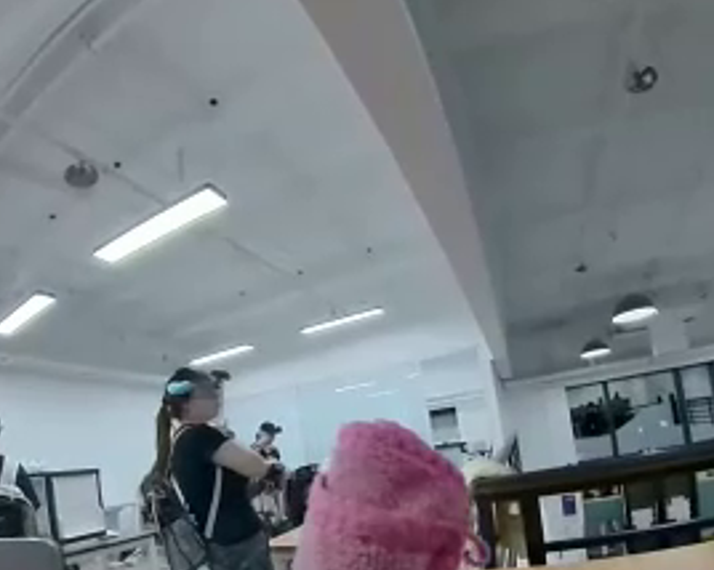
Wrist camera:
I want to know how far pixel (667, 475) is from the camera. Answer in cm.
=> ~87cm
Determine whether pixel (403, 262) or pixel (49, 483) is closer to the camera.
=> pixel (49, 483)
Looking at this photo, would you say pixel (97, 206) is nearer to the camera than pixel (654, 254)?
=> yes
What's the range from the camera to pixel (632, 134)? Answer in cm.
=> ~300cm
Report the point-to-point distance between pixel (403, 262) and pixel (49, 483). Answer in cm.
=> ~437cm
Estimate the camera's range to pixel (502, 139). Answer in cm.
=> ~315cm
